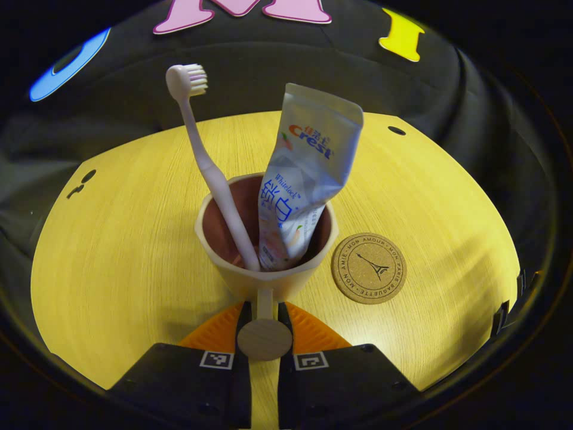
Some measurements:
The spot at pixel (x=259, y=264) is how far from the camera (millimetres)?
132 millimetres
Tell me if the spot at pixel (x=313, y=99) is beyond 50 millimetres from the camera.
Yep
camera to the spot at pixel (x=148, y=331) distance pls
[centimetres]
12.4 centimetres
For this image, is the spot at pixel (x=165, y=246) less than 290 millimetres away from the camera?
Yep
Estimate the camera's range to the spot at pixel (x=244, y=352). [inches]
2.5 inches
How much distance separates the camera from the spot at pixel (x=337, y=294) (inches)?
6.6 inches
